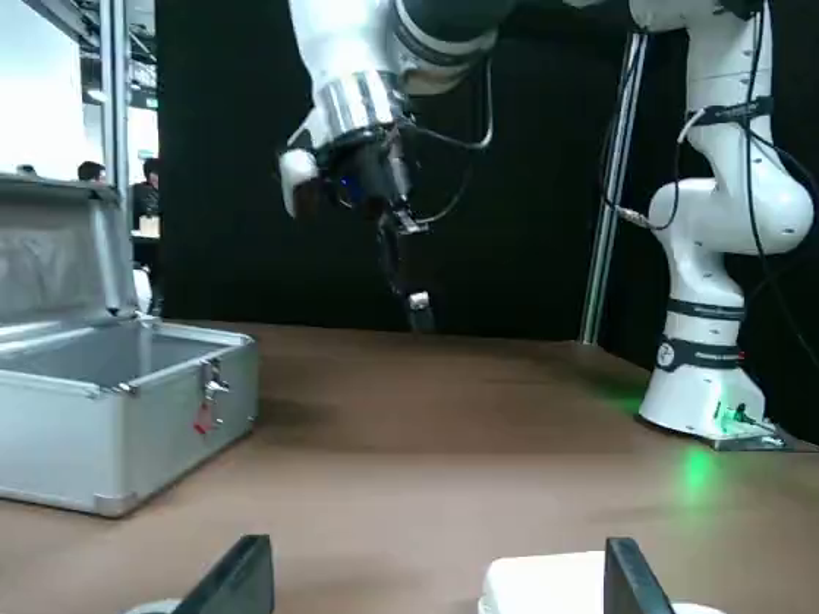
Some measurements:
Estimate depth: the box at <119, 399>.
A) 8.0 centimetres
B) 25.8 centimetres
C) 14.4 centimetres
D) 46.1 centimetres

D) 46.1 centimetres

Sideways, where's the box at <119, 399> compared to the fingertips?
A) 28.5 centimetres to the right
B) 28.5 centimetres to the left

B) 28.5 centimetres to the left

